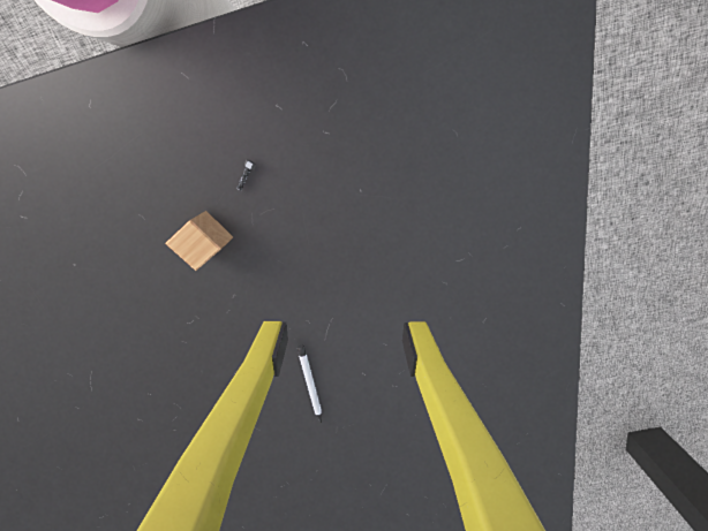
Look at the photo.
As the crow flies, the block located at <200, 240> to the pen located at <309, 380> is 20 cm.
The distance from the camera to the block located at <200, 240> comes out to 27 cm.
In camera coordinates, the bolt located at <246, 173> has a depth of 27 cm.
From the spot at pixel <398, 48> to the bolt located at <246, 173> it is 16 cm.
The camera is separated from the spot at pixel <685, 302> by 129 cm.
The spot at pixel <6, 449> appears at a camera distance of 42 cm.
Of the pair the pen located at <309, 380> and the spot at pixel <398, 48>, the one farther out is the pen located at <309, 380>.
